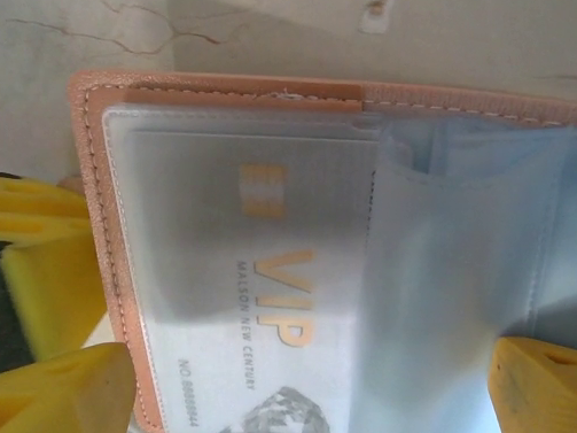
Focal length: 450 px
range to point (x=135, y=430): 21.7 cm
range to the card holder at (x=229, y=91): 7.8 cm
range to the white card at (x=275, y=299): 9.3 cm
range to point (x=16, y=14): 12.7 cm
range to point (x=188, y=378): 10.9 cm
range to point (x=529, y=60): 6.9 cm
